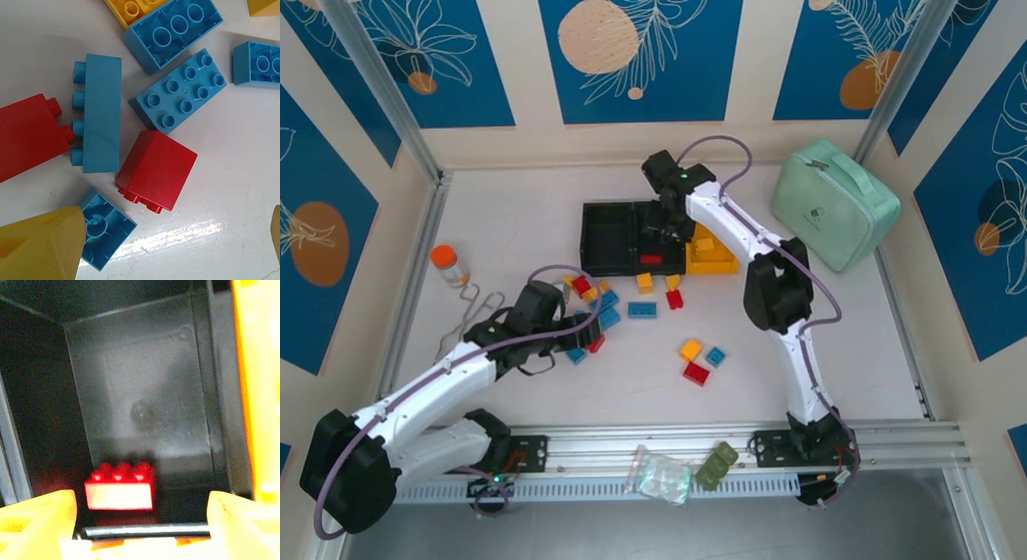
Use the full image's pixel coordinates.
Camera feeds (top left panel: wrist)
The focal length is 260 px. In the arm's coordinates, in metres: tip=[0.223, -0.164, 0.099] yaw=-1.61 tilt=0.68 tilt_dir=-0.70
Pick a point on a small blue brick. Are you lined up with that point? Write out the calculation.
Small blue brick: pixel (102, 228)
Going straight down, the gripper lands at: (134, 192)
Offset right in the image ≈ -0.015 m
Offset up in the image ≈ -0.022 m
Image right, in the arm's axes = (cos(yaw), sin(yaw)) = (cos(-1.61), sin(-1.61)) = (-0.039, -0.999)
Image up, in the arm's axes = (-sin(yaw), cos(yaw)) = (0.999, -0.039)
Move = offset right × image right + offset up × image up = -0.015 × (-0.039, -0.999) + (-0.022) × (0.999, -0.039) = (-0.021, 0.016) m
New position = tip + move = (0.223, -0.164) + (-0.021, 0.016) = (0.202, -0.148) m
Length of the move = √((-0.021)² + 0.016²) = 0.026 m
Lined up (within 0.02 m)? 0.026 ≥ 0.02, so no
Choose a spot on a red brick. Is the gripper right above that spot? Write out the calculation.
Red brick: pixel (157, 170)
Going straight down, the gripper lands at: (134, 192)
Offset right in the image ≈ 0.014 m
Offset up in the image ≈ 0.012 m
Image right, in the arm's axes = (cos(yaw), sin(yaw)) = (cos(-1.61), sin(-1.61)) = (-0.039, -0.999)
Image up, in the arm's axes = (-sin(yaw), cos(yaw)) = (0.999, -0.039)
Move = offset right × image right + offset up × image up = 0.014 × (-0.039, -0.999) + 0.012 × (0.999, -0.039) = (0.011, -0.014) m
New position = tip + move = (0.223, -0.164) + (0.011, -0.014) = (0.234, -0.178) m
Length of the move = √(0.011² + (-0.014)²) = 0.018 m
Lined up (within 0.02 m)? 0.018 < 0.02, so yes
